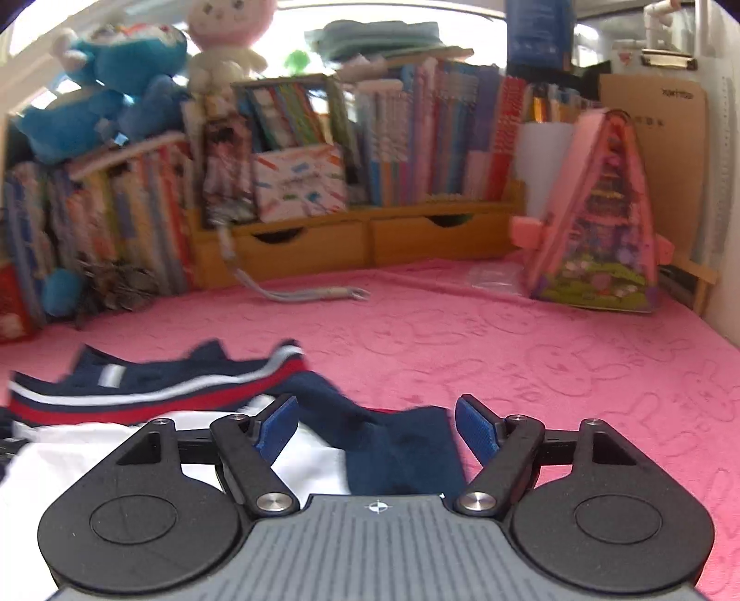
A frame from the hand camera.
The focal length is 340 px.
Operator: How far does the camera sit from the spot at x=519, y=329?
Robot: ~33.4 centimetres
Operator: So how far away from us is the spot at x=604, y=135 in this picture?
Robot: ~26.0 centimetres
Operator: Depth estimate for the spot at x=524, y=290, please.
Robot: ~39.0 centimetres
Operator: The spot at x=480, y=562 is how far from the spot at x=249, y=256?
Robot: ~45.0 centimetres
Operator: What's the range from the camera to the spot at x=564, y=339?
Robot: ~31.2 centimetres
